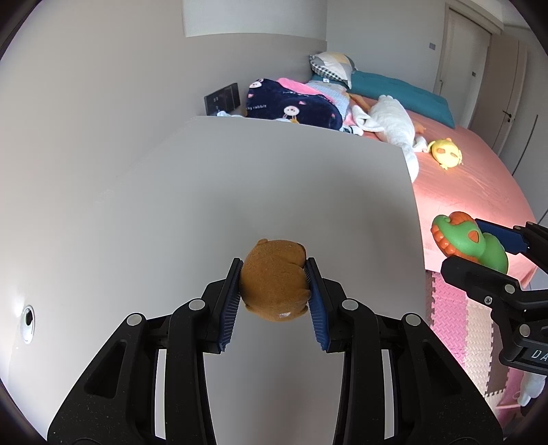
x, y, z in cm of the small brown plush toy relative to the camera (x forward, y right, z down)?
(9.1, 0.0, 3.1)
